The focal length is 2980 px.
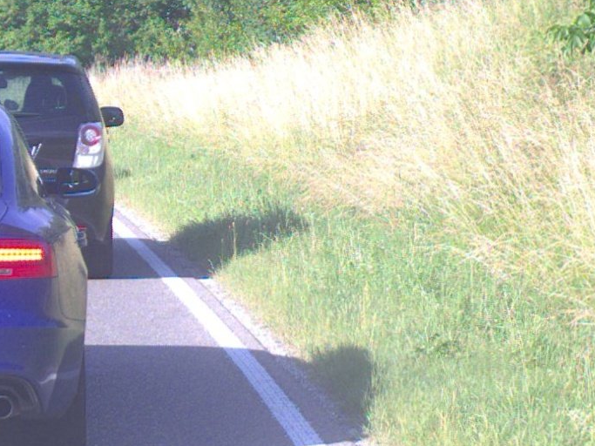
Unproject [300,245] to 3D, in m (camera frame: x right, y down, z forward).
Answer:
(0.02, 0.17, 22.20)

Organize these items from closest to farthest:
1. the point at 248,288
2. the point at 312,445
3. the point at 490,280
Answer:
the point at 312,445 → the point at 490,280 → the point at 248,288

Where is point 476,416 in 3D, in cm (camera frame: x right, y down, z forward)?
(70, 76, 1189)

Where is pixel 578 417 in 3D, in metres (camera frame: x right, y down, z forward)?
(1.10, 0.76, 11.78)

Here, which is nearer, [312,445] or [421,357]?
[312,445]

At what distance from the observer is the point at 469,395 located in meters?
12.6

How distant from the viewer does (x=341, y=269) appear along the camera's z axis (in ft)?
64.5

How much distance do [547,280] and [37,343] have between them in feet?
23.4

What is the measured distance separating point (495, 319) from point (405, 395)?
7.28 feet

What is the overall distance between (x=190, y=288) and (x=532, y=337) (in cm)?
650

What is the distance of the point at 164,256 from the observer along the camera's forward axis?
77.8 ft

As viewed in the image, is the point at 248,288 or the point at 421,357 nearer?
the point at 421,357

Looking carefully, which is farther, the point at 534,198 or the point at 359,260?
the point at 534,198

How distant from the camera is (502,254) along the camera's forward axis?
751 inches

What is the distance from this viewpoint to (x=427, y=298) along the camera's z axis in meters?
17.1

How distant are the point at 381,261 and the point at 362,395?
6539mm

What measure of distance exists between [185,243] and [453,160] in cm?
293

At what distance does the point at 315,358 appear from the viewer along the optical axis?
15.8 metres

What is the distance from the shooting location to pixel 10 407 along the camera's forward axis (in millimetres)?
10450

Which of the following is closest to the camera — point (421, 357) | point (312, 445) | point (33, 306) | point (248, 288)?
point (33, 306)

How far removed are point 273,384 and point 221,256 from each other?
908cm

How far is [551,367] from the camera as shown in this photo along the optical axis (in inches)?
525

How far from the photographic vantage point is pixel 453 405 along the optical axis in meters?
12.2
